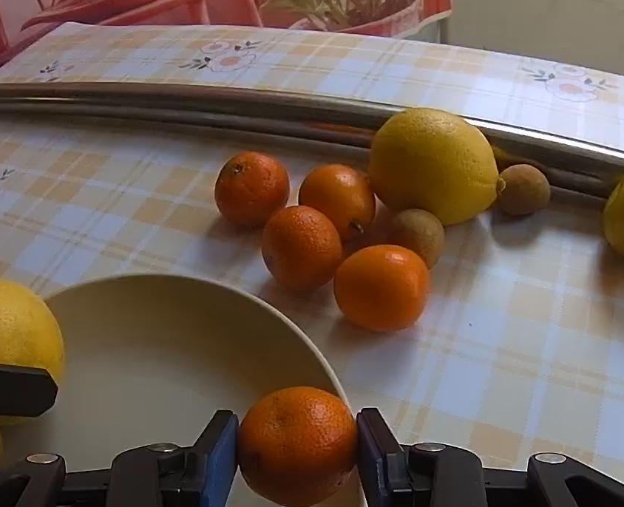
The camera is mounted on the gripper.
what is distance of the orange located at (299, 446) to the camera
Reply in plain English. In this image, the depth of the orange located at (299, 446) is roughly 11.7 centimetres.
what is distance of the desk located at (619, 369) to the camera
Reply in plain English. In this image, the depth of the desk located at (619, 369) is roughly 20.1 centimetres.
what is distance of pixel (295, 35) to the camera
Reply in plain English. In this image, the depth of pixel (295, 35) is roughly 46.1 centimetres.
what is distance of pixel (470, 233) to the camera
Reply in plain English. In this image, the depth of pixel (470, 233) is roughly 26.6 centimetres.
what is distance of pixel (479, 339) to the camera
Reply in plain English. In this image, the depth of pixel (479, 339) is roughly 22.3 centimetres.
